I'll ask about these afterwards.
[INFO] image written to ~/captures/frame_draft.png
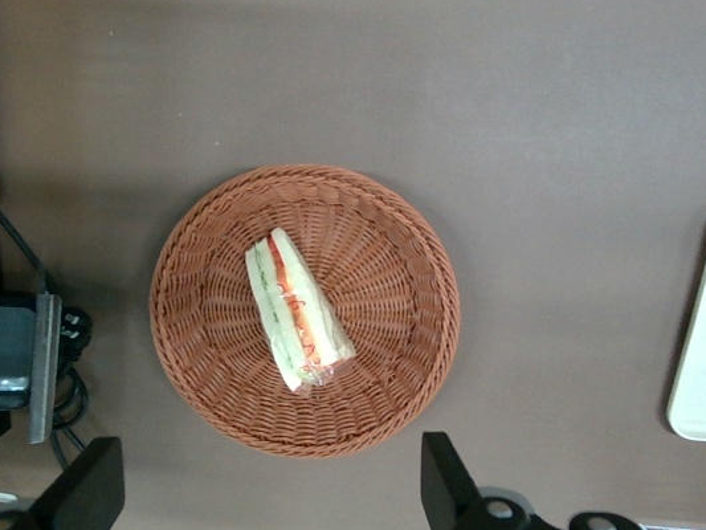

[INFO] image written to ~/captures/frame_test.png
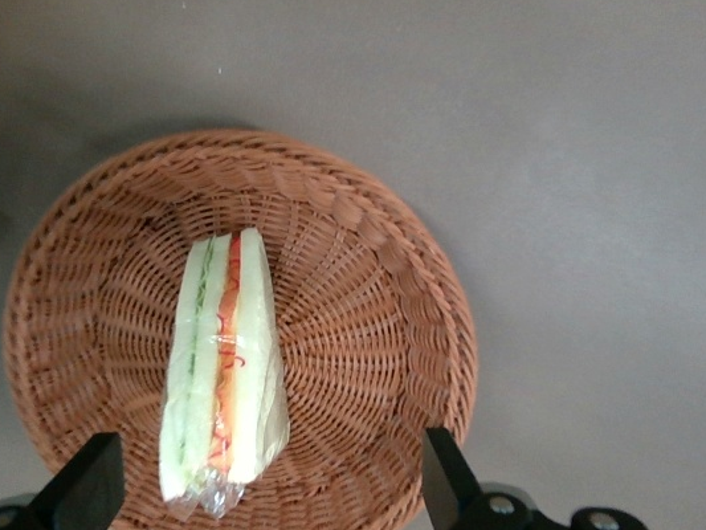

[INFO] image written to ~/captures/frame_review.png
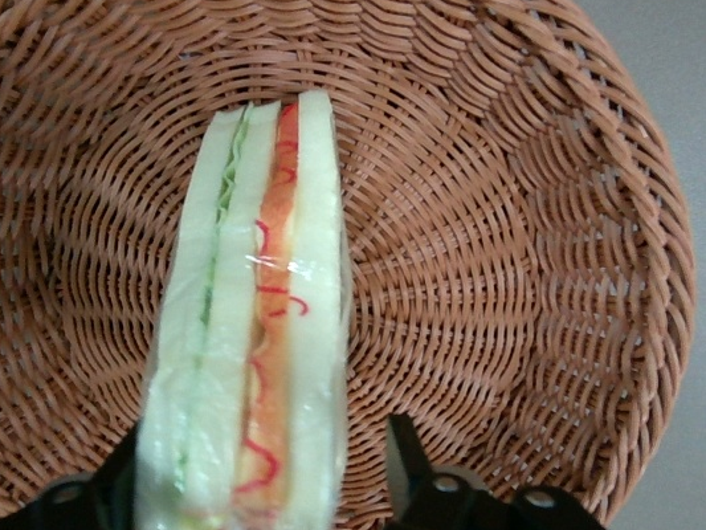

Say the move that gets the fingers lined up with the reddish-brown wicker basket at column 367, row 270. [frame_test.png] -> 0.028 metres to the right and 0.019 metres up.
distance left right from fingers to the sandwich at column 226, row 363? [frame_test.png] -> Roughly 0.049 metres to the left for the sandwich at column 226, row 363.
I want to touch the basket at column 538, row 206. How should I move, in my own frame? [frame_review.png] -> I'd say 0.090 metres to the right, 0.068 metres up and 0.052 metres forward.
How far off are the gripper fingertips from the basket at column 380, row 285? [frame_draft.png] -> roughly 0.359 metres
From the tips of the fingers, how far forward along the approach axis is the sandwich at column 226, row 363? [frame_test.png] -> 0.103 metres or so.
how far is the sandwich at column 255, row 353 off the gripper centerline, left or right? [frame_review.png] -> 0.011 metres to the left, roughly.
